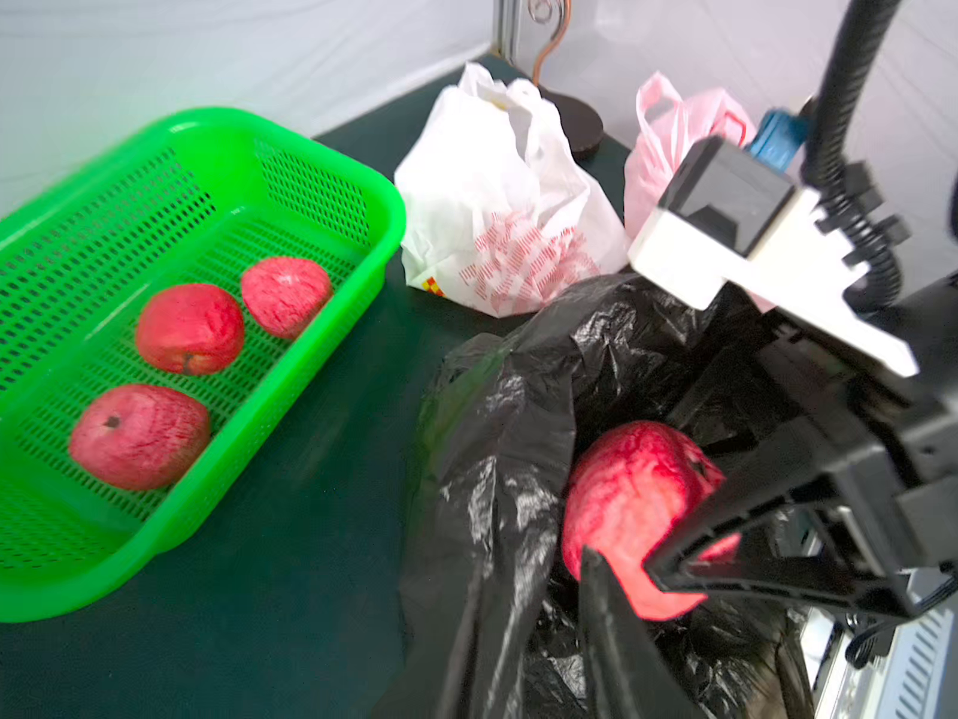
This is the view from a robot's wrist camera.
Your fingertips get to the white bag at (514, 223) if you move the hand two centimetres left, one centimetre up and thirty-three centimetres forward.
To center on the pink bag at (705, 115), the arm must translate right.
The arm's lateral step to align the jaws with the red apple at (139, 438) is twenty-eight centimetres left.
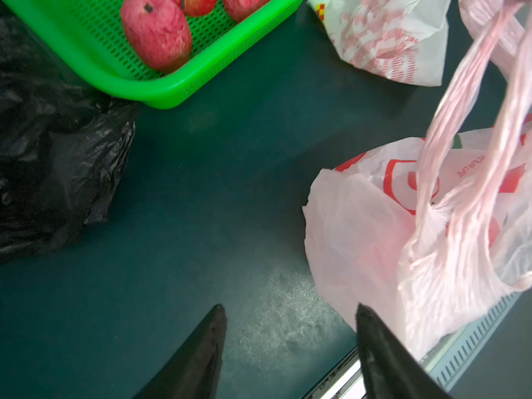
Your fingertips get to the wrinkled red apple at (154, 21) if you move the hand fifteen centimetres left, fourteen centimetres up and twenty-three centimetres forward.
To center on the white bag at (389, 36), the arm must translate right.
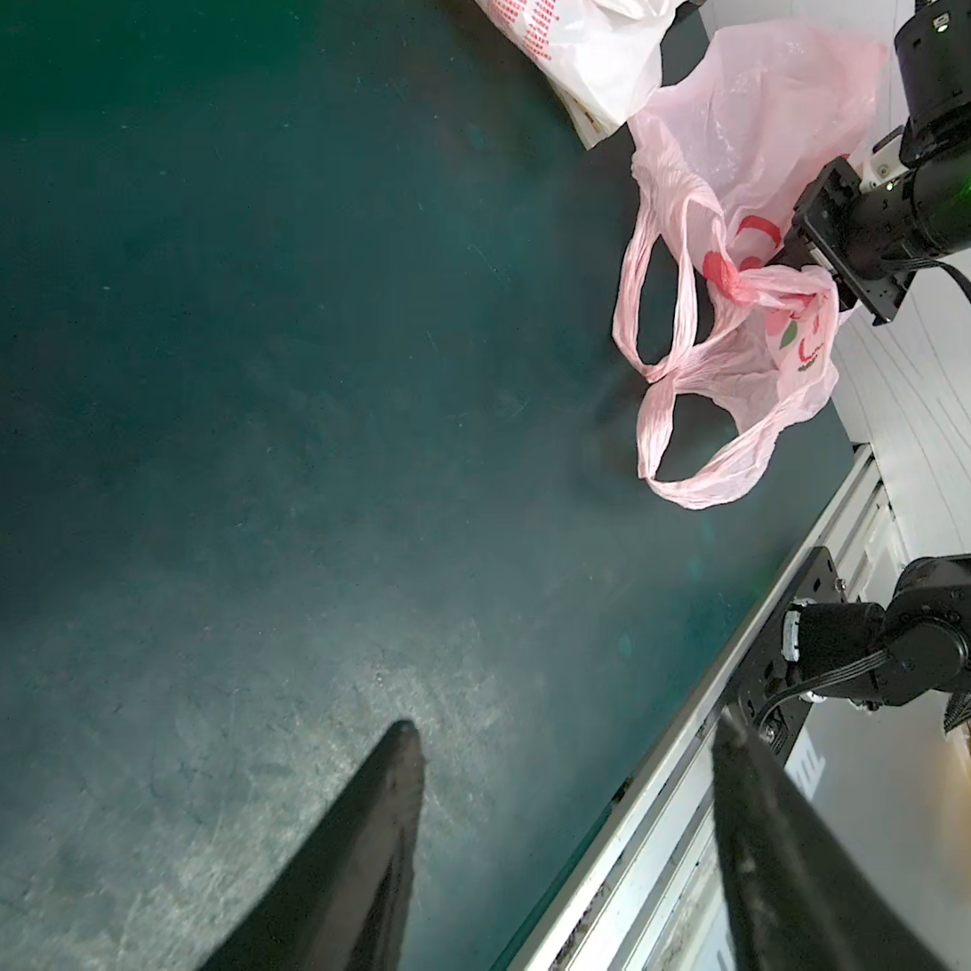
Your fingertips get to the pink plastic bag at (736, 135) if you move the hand twelve centimetres right, seven centimetres up and forty centimetres forward.
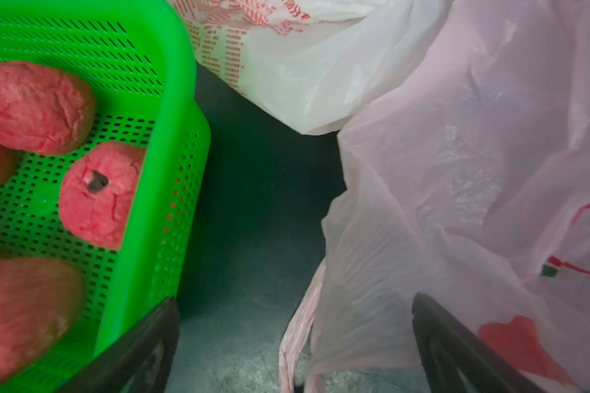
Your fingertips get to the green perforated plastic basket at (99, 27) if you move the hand thirteen centimetres left, ten centimetres up and twelve centimetres forward.
